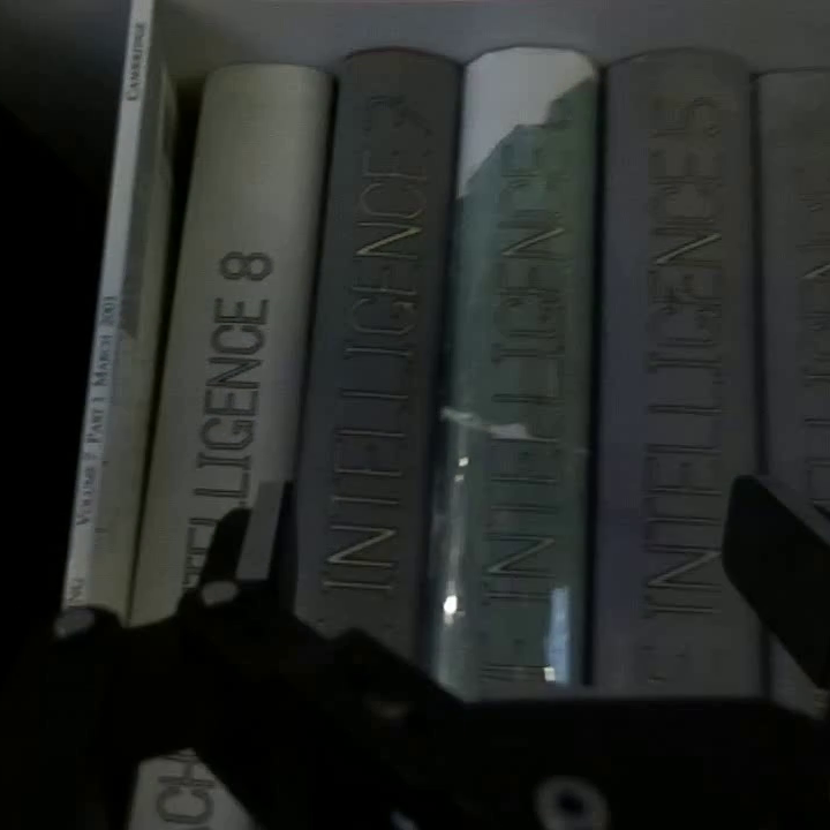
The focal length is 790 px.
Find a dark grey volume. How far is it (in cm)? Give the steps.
Position in the image: (676, 635)
Opposite edges: (600, 372), (754, 372)
Size in pixels = 754 - 600 = 154 px
True size ≈ 4.1 cm
Distance from the camera = focal length · true size / size in pixels = 790 · 4.1 / 154 = 21.0 cm
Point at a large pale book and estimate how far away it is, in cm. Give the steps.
Position in the image: (517, 410)
Opposite edges: (446, 371), (589, 374)
Size in pixels = √((589 - 446)² + (374 - 371)²) = 143 px
True size ≈ 3.9 cm
Distance from the camera = focal length · true size / size in pixels = 790 · 3.9 / 143 = 21.5 cm
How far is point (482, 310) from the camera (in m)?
0.21
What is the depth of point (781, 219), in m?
0.22
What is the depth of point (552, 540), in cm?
20.6
